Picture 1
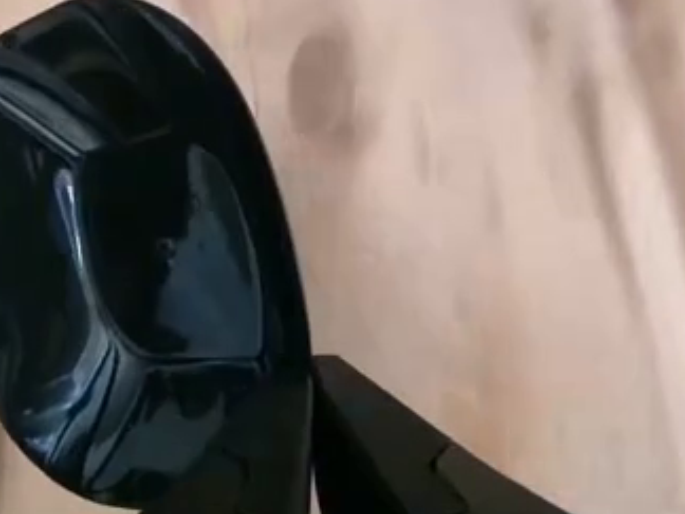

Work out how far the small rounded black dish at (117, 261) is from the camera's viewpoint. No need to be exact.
126mm
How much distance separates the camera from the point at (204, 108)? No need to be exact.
111mm
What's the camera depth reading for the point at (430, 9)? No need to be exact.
166mm
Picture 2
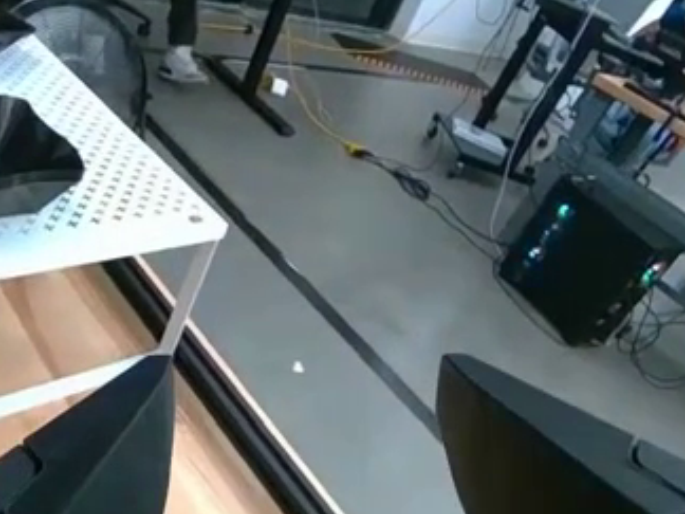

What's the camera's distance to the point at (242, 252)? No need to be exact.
2315mm
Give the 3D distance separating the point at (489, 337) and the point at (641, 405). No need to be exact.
602mm
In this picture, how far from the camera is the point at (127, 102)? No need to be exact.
2102mm
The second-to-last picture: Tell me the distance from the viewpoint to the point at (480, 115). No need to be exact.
160mm
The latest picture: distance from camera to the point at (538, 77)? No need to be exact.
4209mm
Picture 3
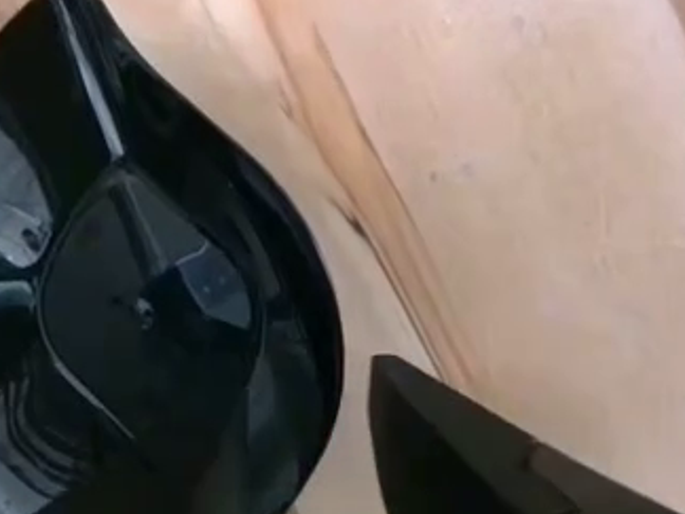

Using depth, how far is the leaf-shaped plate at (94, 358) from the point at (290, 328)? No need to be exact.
30mm
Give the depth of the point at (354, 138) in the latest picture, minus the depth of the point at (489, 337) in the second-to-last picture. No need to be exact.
-2438mm
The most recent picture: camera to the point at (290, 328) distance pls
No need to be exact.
99mm
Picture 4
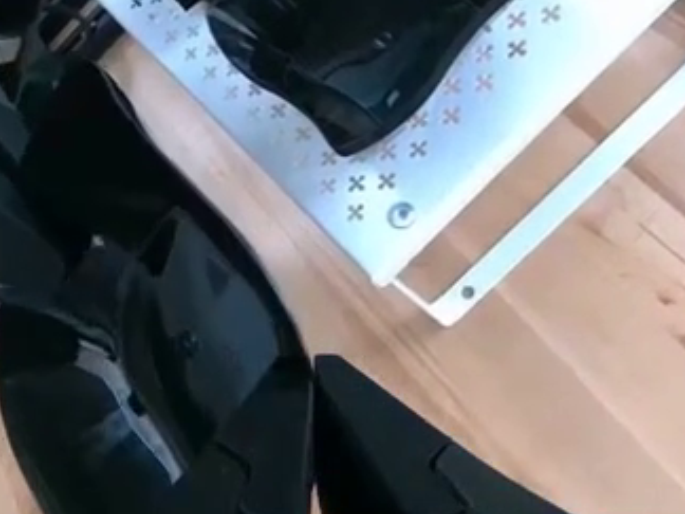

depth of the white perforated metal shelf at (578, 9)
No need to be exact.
248mm
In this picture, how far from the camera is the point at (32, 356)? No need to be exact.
151mm
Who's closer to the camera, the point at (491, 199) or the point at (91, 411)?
the point at (91, 411)
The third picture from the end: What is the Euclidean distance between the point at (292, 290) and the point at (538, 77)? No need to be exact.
2622mm
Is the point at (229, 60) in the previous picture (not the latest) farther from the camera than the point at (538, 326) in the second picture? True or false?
false
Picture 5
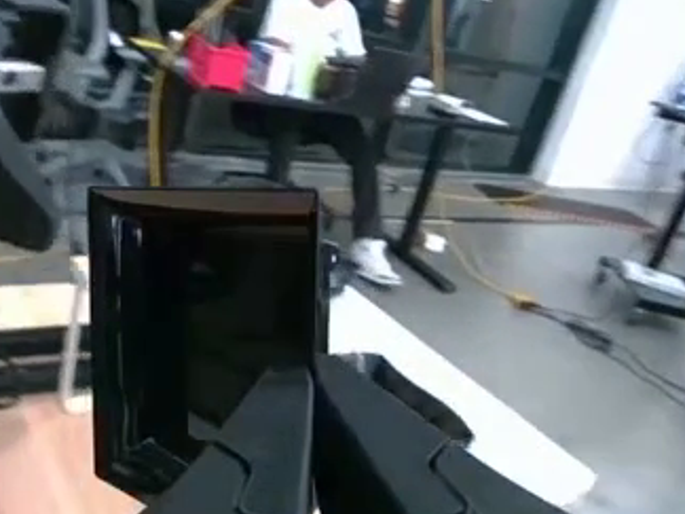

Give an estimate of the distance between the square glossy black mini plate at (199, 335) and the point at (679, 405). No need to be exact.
3080mm
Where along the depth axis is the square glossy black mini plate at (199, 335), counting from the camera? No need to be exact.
140mm
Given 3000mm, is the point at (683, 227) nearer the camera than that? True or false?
false
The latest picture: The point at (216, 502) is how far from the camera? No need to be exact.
60mm
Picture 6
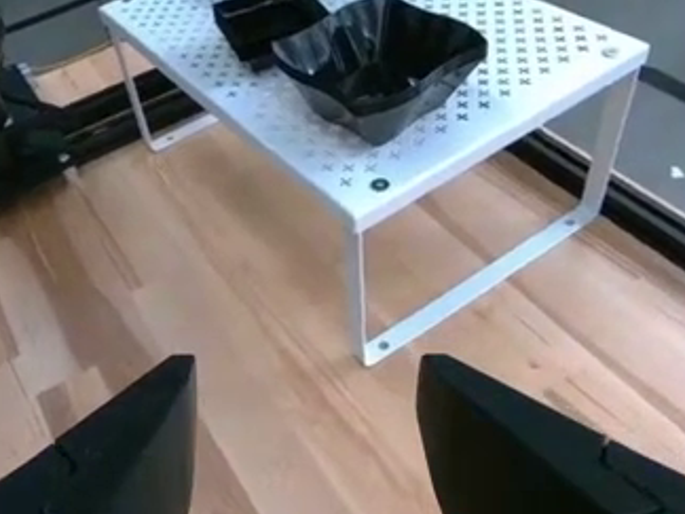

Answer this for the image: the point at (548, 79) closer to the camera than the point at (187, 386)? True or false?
false
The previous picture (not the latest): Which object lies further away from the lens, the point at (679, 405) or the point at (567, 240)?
the point at (567, 240)
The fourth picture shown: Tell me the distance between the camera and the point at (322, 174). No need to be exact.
263mm
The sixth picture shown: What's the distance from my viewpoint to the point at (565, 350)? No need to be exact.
443mm
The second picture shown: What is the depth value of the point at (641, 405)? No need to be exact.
2616mm
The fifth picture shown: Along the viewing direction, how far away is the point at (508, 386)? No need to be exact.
2624mm
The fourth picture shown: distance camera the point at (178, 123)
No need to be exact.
468mm
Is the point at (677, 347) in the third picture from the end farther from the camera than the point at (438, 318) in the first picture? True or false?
true
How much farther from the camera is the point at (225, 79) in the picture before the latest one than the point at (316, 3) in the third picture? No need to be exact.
2148mm
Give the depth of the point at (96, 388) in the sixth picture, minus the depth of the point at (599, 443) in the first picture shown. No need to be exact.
294mm
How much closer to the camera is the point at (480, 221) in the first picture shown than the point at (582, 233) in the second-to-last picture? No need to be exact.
4517mm
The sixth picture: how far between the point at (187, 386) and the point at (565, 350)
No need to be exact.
386mm
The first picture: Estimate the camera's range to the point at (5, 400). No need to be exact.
136mm
